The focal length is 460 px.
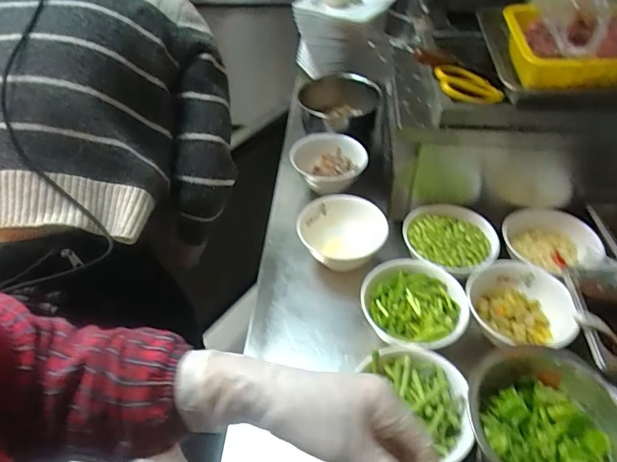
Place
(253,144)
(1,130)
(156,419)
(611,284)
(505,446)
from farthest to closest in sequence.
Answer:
(253,144), (611,284), (1,130), (505,446), (156,419)

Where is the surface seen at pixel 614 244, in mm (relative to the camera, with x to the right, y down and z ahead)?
(480, 22, 712)

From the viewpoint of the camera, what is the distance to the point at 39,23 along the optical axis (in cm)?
61.2

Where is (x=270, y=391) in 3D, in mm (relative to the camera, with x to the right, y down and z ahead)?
(-25, 107, 310)

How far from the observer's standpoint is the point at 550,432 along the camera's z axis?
0.541 meters

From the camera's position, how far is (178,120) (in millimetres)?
712

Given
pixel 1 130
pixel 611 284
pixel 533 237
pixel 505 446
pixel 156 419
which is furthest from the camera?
pixel 533 237

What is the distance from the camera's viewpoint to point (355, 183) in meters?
0.857

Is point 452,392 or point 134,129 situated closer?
point 452,392

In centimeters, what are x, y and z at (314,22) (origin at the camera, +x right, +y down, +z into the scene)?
(1.4, -51.1, 111.5)

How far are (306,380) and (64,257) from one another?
1.370 feet

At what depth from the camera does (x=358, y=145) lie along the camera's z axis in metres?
0.920

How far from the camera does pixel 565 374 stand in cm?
56.6

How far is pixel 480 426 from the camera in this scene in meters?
0.522

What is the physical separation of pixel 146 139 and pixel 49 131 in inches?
5.12

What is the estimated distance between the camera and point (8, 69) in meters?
0.589

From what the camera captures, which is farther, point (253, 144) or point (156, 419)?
point (253, 144)

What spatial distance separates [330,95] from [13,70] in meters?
0.720

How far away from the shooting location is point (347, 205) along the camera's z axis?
2.639ft

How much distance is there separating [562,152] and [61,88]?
0.724m

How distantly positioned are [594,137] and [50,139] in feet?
2.505

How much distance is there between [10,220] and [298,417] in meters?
0.474
